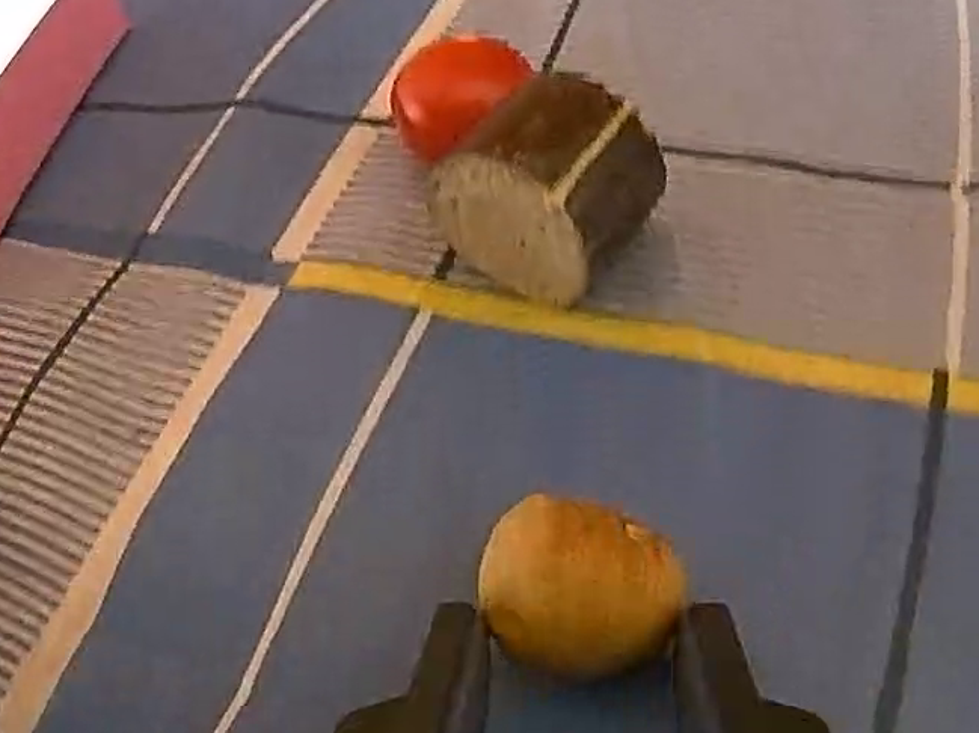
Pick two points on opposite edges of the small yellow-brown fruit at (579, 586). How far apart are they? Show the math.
True size ~ 2.3 cm
Opposite edges: (538, 670), (618, 509)
Apparent size = sqrt((618 - 538)**2 + (670 - 509)**2) = 180 px
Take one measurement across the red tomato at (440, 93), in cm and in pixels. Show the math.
True size ~ 2.9 cm
Opposite edges: (398, 133), (499, 39)
Apparent size = sqrt((499 - 398)**2 + (133 - 39)**2) = 138 px
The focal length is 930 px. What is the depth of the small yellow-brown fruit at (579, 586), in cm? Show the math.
Depth = focal length * true size / apparent size = 930 * 2.3 / 180 = 11.9 cm
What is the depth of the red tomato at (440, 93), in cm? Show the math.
Depth = focal length * true size / apparent size = 930 * 2.9 / 138 = 19.5 cm
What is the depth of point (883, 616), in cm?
12.7
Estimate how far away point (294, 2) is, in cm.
24.3
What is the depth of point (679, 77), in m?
0.20
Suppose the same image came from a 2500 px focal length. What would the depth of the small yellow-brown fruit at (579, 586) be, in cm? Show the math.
Depth = focal length * true size / apparent size = 2500 * 2.3 / 180 = 31.9 cm
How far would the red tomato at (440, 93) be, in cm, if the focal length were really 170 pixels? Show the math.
Depth = focal length * true size / apparent size = 170 * 2.9 / 138 = 3.6 cm
